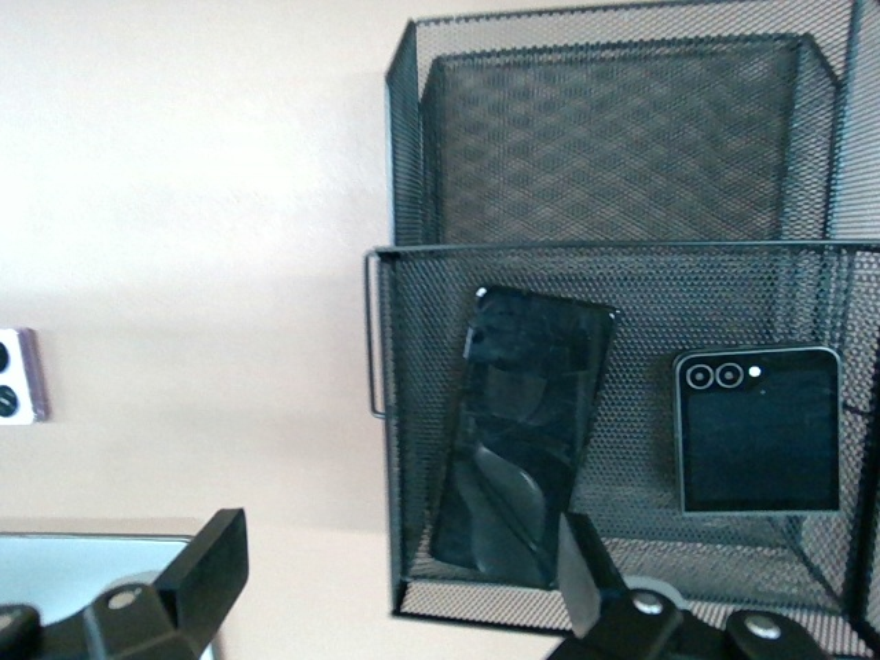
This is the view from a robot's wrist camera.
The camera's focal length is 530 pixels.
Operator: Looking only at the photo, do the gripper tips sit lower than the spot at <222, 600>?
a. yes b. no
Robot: b.
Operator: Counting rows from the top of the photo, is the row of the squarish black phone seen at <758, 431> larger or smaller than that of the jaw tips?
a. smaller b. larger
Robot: a.
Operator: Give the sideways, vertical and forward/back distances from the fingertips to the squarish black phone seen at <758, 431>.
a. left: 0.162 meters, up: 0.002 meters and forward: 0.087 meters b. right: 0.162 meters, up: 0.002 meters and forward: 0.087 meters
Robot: b.
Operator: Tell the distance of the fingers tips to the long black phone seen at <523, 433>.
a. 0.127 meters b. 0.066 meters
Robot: a.
